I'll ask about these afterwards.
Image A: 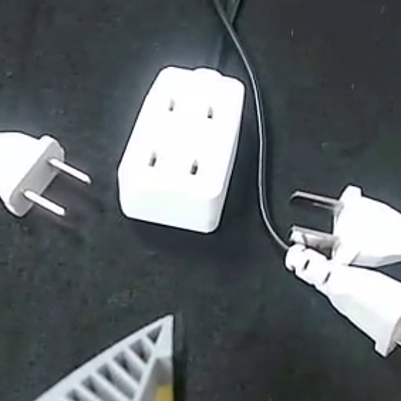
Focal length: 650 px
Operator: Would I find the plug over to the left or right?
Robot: Left
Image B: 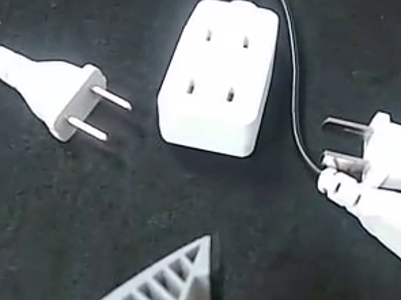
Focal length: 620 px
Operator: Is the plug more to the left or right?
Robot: Left
